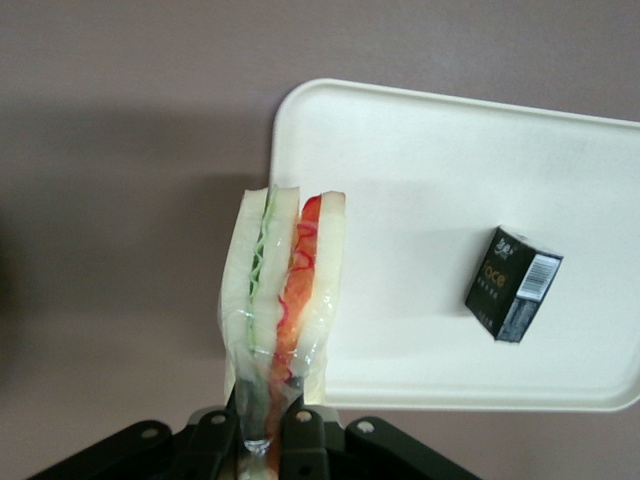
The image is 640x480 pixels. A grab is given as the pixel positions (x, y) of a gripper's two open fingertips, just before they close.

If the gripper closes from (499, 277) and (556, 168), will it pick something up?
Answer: No

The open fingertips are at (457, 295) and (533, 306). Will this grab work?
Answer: Yes

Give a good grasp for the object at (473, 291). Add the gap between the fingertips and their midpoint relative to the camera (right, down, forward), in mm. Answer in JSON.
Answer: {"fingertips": [[481, 328], [527, 229]], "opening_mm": 88, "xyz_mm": [142, 28, 304]}

